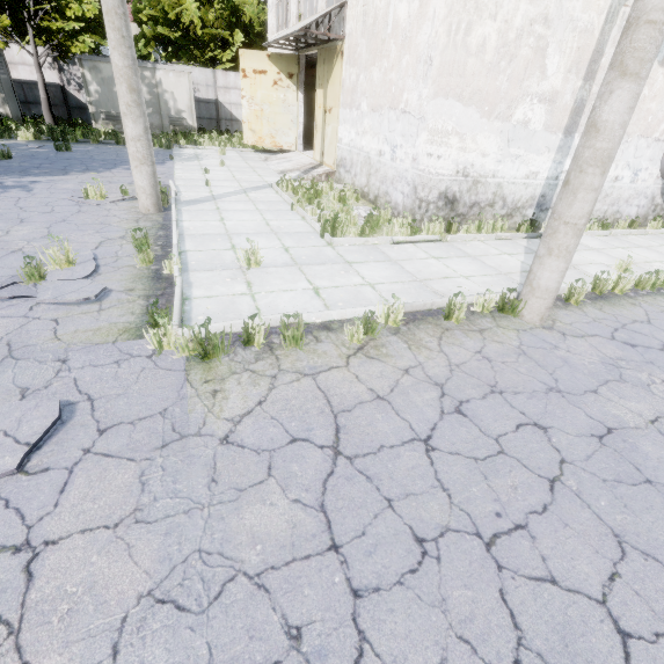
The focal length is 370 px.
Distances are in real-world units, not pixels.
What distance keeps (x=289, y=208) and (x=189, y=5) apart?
21610 millimetres

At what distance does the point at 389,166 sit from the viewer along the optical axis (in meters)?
10.5

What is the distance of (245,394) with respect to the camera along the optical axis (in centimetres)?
380

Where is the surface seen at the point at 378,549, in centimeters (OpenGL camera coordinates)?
(33, -151, -253)

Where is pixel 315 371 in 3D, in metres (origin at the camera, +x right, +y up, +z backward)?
(-0.18, -0.45, -4.21)

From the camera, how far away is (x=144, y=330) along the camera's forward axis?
4250 millimetres

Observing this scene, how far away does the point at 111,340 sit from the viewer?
446 centimetres

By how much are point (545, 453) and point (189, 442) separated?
3234 millimetres

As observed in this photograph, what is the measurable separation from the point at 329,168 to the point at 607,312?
11.6m

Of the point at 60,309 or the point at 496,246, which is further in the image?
the point at 496,246

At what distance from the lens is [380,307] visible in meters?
5.39

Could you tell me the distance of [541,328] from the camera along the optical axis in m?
5.49

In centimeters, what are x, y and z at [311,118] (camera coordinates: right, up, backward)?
(-127, 1353, -2393)

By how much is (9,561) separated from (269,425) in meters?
1.87

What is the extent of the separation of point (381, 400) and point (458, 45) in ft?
25.3

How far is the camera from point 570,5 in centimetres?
778

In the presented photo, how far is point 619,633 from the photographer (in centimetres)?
217

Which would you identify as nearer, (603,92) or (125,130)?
(603,92)

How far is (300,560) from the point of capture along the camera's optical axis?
96.4 inches

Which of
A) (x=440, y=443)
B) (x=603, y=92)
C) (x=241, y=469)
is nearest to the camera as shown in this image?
(x=241, y=469)

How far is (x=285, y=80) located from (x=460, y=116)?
40.7ft

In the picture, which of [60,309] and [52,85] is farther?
[52,85]

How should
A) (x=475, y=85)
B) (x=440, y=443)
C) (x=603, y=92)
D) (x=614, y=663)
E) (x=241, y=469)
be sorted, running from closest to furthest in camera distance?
(x=614, y=663), (x=241, y=469), (x=440, y=443), (x=603, y=92), (x=475, y=85)
